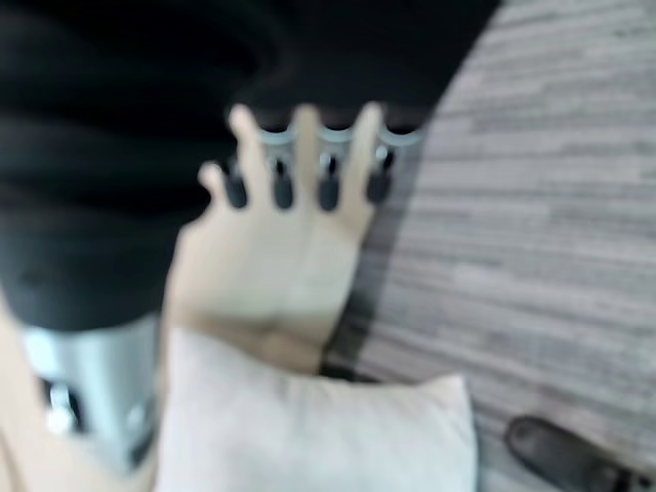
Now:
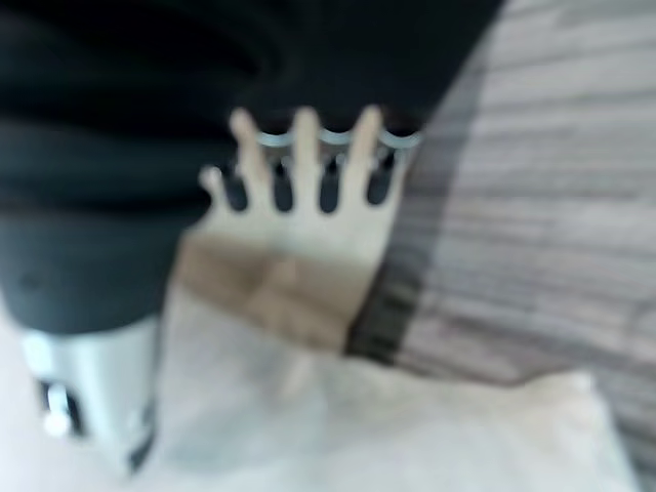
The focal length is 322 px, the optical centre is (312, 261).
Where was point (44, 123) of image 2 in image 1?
on the gripper
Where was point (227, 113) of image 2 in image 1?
on the gripper
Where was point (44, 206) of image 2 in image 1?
on the gripper
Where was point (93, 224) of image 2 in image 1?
on the gripper
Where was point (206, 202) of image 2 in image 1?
on the gripper
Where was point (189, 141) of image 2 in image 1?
on the gripper
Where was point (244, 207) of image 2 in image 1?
on the gripper
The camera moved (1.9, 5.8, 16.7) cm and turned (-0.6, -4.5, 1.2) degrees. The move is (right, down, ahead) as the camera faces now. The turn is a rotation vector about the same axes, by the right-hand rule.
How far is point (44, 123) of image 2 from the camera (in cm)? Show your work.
Match in image 1: it moves with the camera, so can't triangulate
Depth ~ 6.0 cm
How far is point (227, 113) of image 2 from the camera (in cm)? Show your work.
Match in image 1: it moves with the camera, so can't triangulate
Depth ~ 7.8 cm
